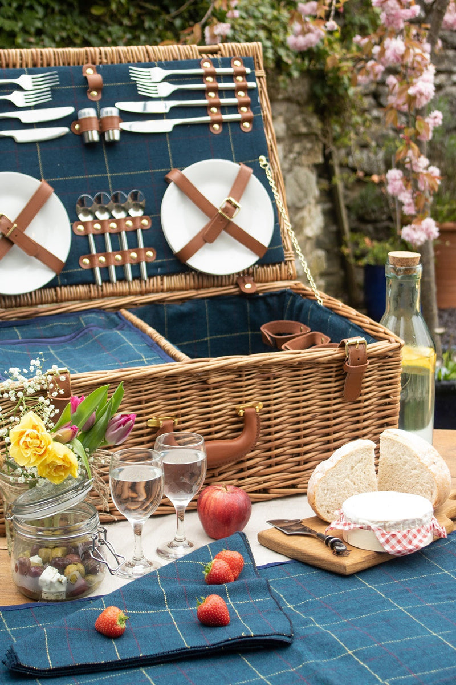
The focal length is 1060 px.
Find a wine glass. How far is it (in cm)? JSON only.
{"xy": [137, 499], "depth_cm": 117.4}
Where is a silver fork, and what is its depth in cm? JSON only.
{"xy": [163, 73], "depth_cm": 172.7}
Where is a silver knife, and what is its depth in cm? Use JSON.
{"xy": [168, 124], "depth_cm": 173.3}
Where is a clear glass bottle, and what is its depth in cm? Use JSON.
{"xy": [413, 342], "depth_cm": 148.3}
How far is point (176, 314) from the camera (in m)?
1.748
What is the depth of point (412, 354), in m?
1.483
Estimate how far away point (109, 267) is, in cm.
170.8
